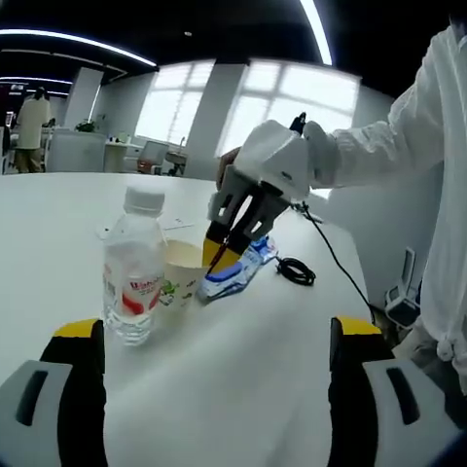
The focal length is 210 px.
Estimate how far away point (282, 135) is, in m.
0.159
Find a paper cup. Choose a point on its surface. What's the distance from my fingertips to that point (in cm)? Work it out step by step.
Where the fingertips would meet: at (212, 310), depth: about 12.4 cm
Paper cup: at (186, 271), depth: about 23.0 cm
Forward = object depth - fingertip depth = 23.0 - 12.4 = 10.6 cm
Right of the fingertips: about -3.2 cm
Down from the fingertips: about -0.4 cm
Straight-line distance = sqrt(forward^2 + right^2 + down^2) = sqrt(10.6^2 + (-3.2)^2 + (-0.4)^2) = 11.1 cm
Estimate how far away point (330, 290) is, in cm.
47.5
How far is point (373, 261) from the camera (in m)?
1.922
